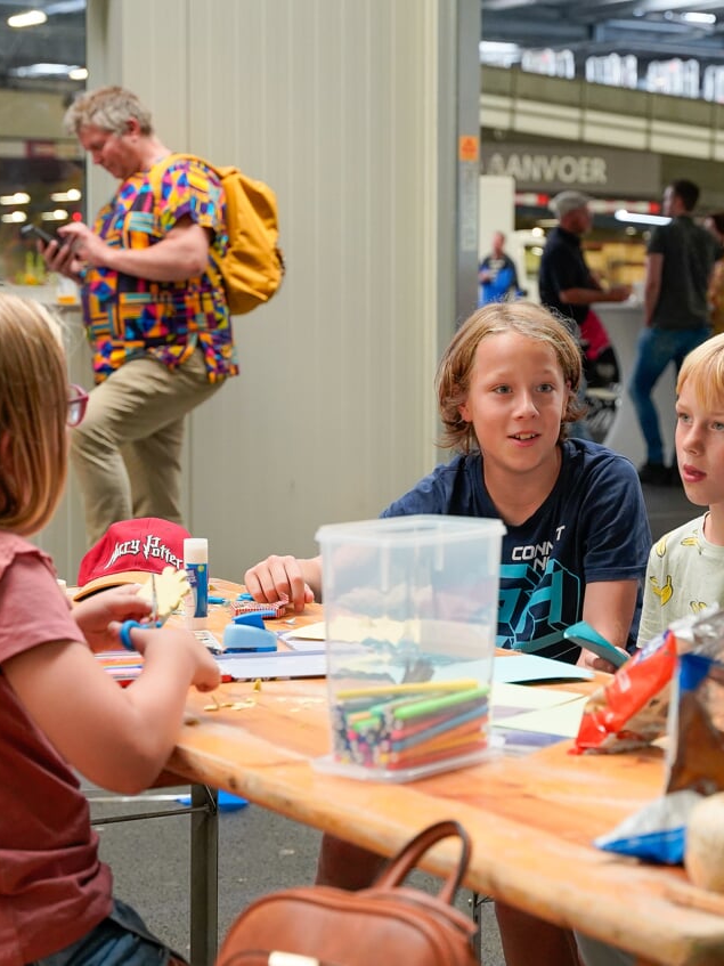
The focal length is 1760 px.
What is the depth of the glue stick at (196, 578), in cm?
281.2
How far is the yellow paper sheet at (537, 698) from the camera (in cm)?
219.7
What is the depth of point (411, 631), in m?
1.799
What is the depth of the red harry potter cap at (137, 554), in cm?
319.9
